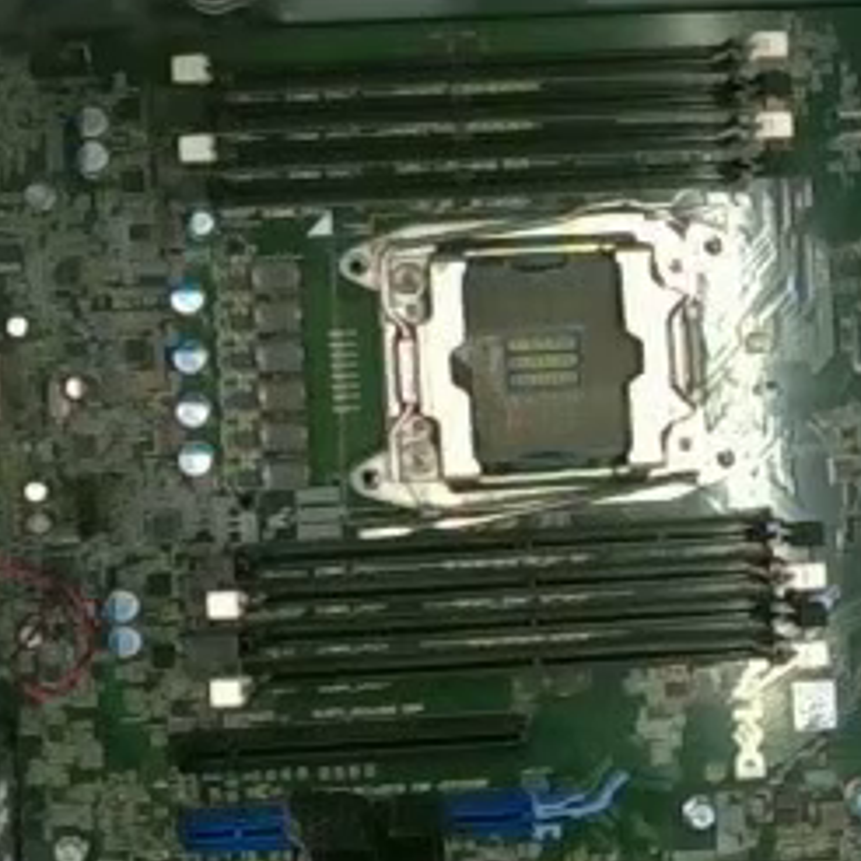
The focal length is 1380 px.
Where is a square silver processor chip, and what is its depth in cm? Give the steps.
Position in the image: (540, 344)
Opposite edges: (387, 372), (701, 345)
Apparent span = √((701 − 387)² + (372 − 345)²) = 315 px
Actual span ≈ 8.3 cm
Distance = focal length × actual span / apparent span = 1380 × 8.3 / 315 = 36.4 cm
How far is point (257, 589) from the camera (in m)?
0.353
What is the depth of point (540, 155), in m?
0.360
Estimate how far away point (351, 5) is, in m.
0.345
